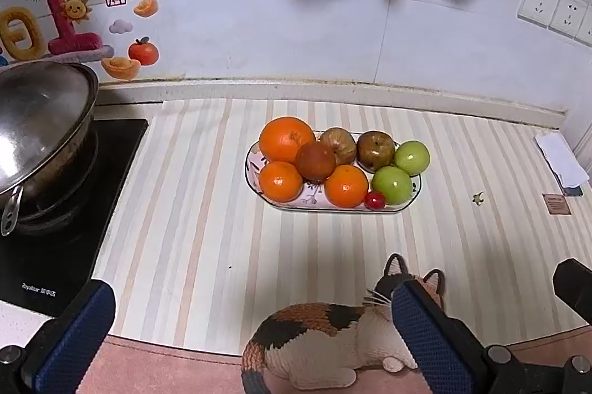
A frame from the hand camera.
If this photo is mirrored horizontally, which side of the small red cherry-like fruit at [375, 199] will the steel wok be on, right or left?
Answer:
right
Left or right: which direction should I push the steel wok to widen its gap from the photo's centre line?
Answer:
left
